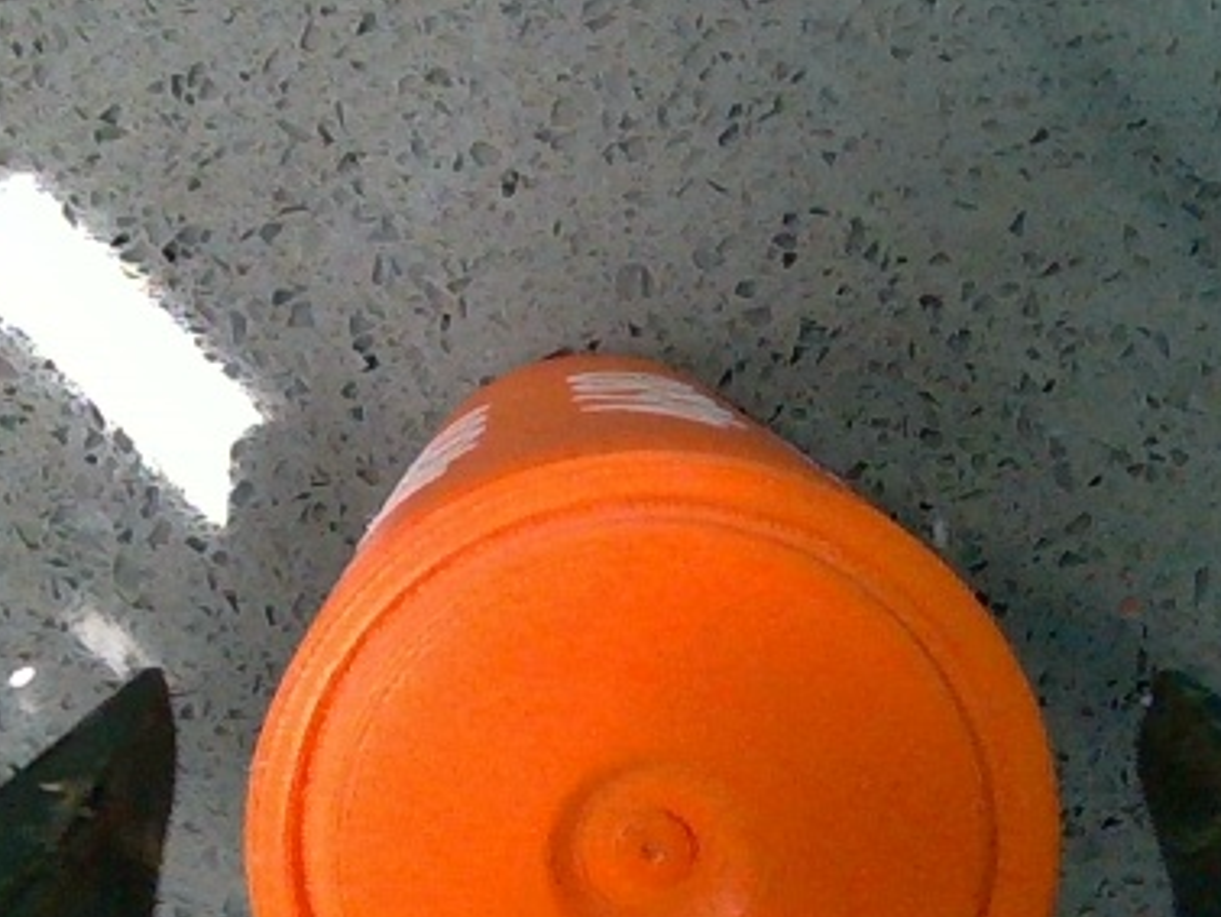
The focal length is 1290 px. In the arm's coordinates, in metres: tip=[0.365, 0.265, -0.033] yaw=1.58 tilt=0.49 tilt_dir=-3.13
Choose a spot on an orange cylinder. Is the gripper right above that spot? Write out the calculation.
Orange cylinder: pixel (655, 834)
Going straight down, the gripper lands at: (628, 703)
Offset right in the picture ≈ -0.001 m
Offset up in the picture ≈ 0.000 m
Picture right, in the arm's axes = (cos(yaw), sin(yaw)) = (cos(1.58), sin(1.58)) = (-0.009, 1.000)
Picture up, in the arm's axes = (-sin(yaw), cos(yaw)) = (-1.000, -0.009)
Move = offset right × picture right + offset up × picture up = -0.001 × (-0.009, 1.000) + 0.000 × (-1.000, -0.009) = (0.000, -0.001) m
Goal = tip + move = (0.365, 0.265) + (0.000, -0.001) = (0.365, 0.264) m
Length of the move = √(0.000² + (-0.001)²) = 0.001 m
Lined up (within 0.02 m)? 0.001 < 0.02, so yes
